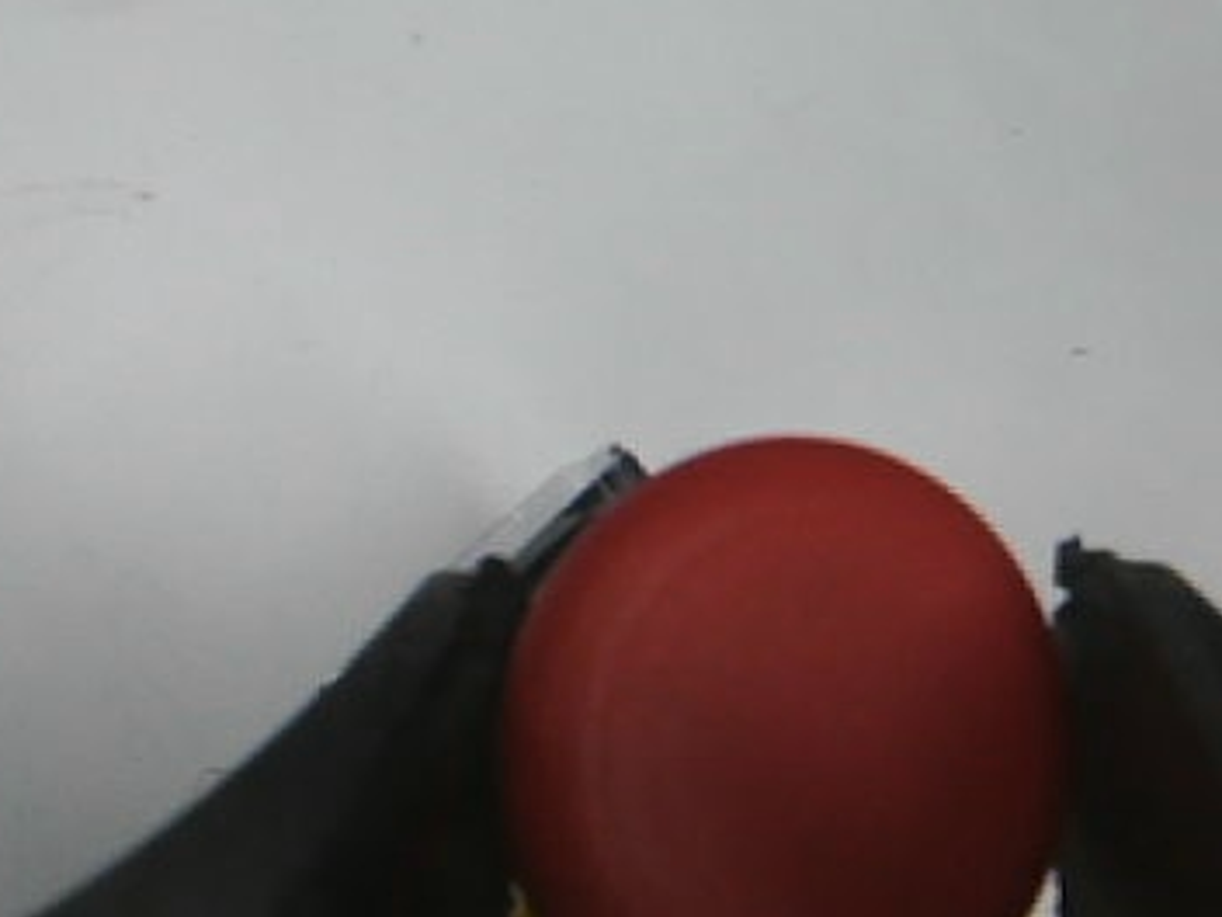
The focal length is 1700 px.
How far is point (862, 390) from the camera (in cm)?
25.0
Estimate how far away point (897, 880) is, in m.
0.11
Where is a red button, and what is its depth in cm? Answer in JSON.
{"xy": [786, 713], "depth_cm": 10.7}
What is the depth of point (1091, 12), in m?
0.28
